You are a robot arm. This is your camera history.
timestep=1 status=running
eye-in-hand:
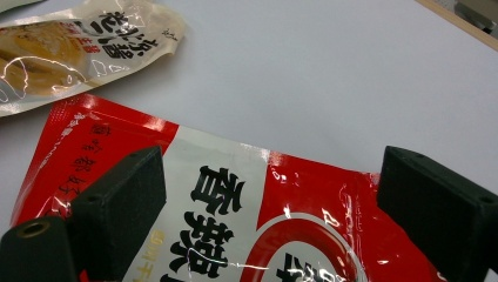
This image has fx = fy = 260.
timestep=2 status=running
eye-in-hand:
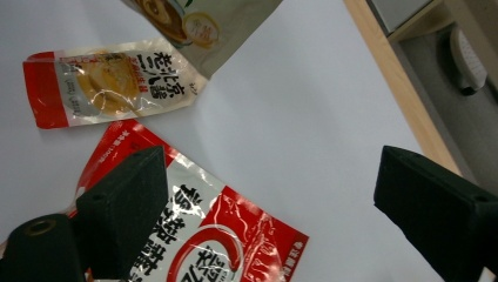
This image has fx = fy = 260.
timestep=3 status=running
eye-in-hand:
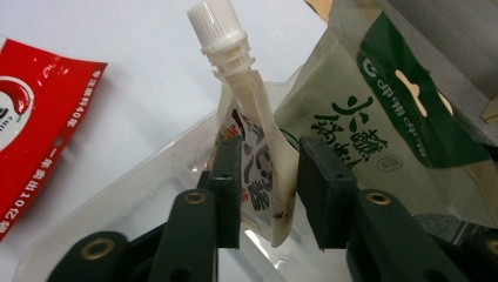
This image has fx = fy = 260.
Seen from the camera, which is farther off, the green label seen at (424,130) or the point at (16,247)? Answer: the point at (16,247)
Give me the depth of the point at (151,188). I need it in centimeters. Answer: 22 centimetres
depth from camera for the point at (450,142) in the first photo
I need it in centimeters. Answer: 20 centimetres
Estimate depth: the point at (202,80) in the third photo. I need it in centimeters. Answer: 26 centimetres
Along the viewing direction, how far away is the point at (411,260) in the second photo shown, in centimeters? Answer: 32 centimetres
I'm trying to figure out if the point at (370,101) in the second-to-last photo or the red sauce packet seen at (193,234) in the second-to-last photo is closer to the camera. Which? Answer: the red sauce packet seen at (193,234) in the second-to-last photo
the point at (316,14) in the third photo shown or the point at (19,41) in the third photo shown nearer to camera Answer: the point at (19,41) in the third photo shown
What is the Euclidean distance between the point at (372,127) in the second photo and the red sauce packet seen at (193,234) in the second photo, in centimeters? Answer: 28 centimetres
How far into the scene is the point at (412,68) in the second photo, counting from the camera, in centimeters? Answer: 143 centimetres
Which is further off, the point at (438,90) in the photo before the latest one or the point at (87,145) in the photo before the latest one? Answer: the point at (438,90) in the photo before the latest one
